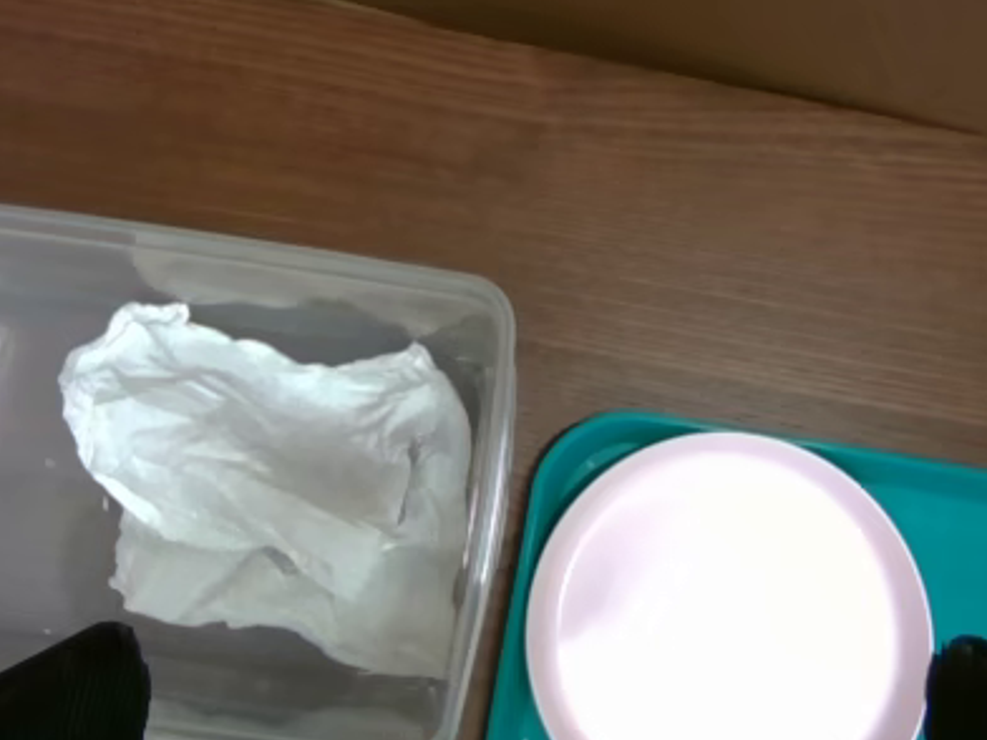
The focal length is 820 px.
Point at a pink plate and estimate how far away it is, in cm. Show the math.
Location: (731, 612)
Edges: (527, 631), (930, 631)
Size in pixels = 930 - 527 = 403 px
Actual size ≈ 18.8 cm
Depth = focal length × actual size / size in pixels = 820 × 18.8 / 403 = 38.3 cm
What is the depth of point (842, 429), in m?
0.42
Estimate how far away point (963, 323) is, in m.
0.43
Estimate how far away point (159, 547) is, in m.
0.37
